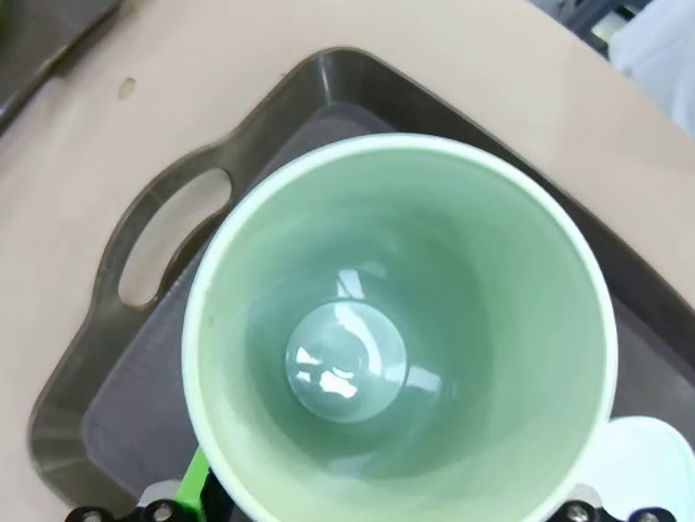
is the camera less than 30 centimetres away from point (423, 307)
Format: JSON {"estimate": true}
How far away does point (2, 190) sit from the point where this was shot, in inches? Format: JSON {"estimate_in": 9.8}
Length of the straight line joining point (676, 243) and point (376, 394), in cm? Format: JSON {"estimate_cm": 24.1}
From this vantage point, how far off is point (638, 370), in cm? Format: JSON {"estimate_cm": 26.0}
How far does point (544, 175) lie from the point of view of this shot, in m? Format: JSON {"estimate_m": 0.258}
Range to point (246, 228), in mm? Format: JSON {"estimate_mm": 91}
